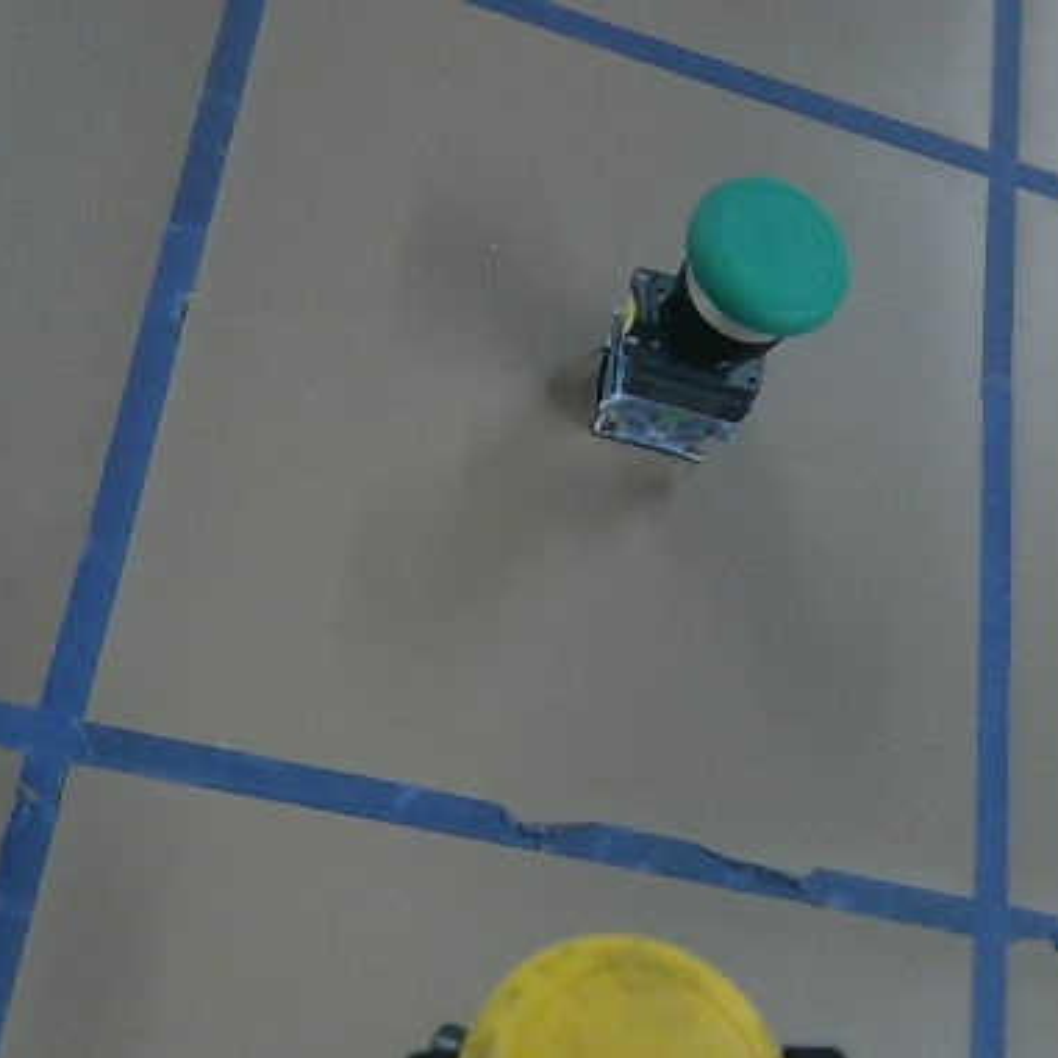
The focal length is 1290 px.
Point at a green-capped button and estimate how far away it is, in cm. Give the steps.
Pixel: (765, 251)
Opposite edges: (706, 195), (828, 317)
Size in the image = sqrt((828 - 706)**2 + (317 - 195)**2) = 173 px
True size ~ 3.8 cm
Depth = focal length * true size / size in the image = 1290 * 3.8 / 173 = 28.3 cm
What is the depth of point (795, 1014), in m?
0.32
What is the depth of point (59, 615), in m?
0.30
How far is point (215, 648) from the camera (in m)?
0.31
